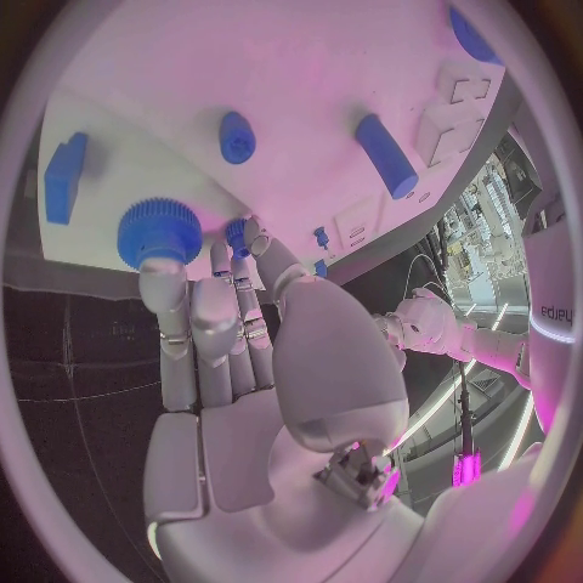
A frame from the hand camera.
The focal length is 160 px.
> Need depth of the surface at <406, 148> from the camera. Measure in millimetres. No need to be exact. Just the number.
101
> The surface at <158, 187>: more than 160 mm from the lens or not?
No
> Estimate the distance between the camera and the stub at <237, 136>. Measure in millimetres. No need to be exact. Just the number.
46
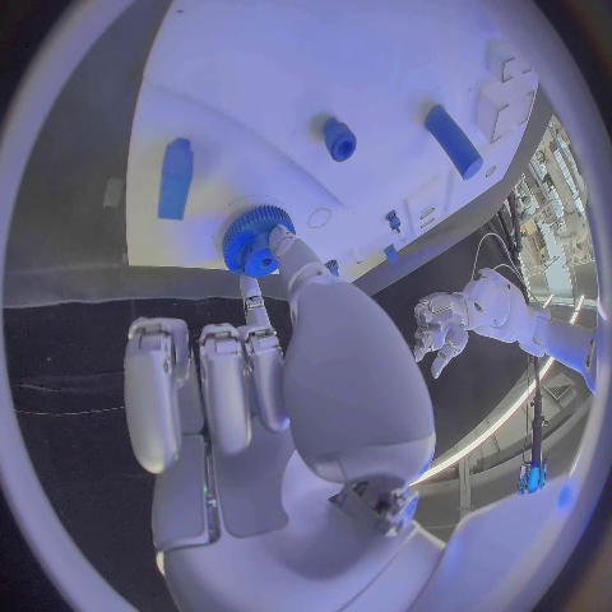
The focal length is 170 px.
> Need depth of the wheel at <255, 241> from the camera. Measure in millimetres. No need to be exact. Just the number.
121
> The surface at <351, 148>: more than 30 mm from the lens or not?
Yes
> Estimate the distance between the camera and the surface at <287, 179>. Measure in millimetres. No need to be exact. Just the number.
103
